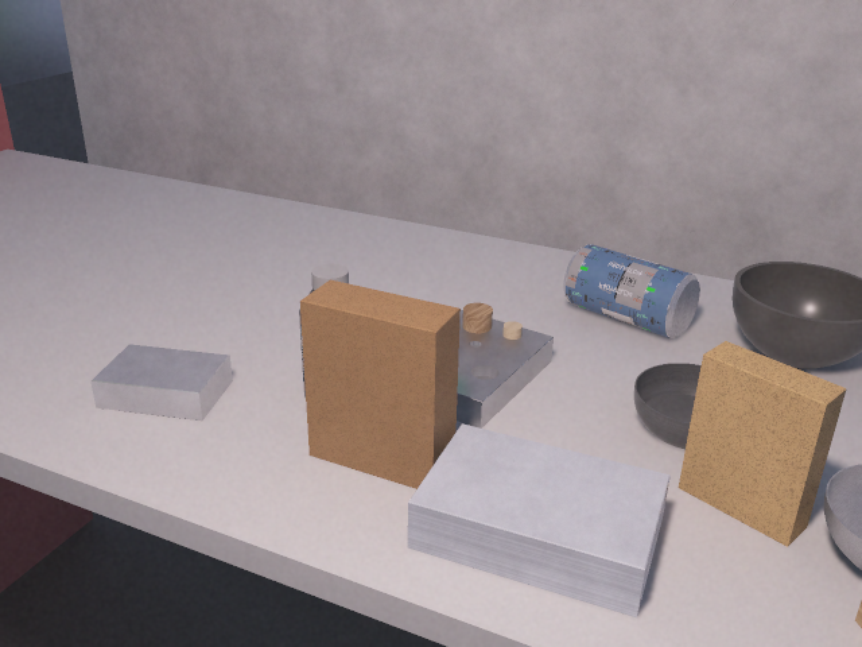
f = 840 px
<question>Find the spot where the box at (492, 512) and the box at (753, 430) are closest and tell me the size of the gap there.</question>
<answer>0.04 m</answer>
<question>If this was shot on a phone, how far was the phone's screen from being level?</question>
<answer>63°</answer>
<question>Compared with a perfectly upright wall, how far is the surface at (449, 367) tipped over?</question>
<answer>0°</answer>
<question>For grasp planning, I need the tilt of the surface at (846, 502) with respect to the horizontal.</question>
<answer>55°</answer>
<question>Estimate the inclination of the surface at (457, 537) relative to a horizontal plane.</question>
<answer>90°</answer>
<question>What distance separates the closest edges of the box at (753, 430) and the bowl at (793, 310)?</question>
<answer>0.17 m</answer>
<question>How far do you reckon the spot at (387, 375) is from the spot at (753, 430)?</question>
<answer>0.25 m</answer>
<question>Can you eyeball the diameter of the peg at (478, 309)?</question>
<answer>0.03 m</answer>
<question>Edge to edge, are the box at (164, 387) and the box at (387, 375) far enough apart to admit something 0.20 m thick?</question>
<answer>no</answer>
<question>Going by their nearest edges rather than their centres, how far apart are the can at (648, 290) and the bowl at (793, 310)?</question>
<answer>0.03 m</answer>
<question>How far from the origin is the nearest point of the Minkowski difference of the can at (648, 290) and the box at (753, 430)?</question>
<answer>0.20 m</answer>
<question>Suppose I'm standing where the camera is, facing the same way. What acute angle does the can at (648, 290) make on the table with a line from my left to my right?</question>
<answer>40°</answer>
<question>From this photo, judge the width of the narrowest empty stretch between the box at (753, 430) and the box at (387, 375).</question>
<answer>0.17 m</answer>
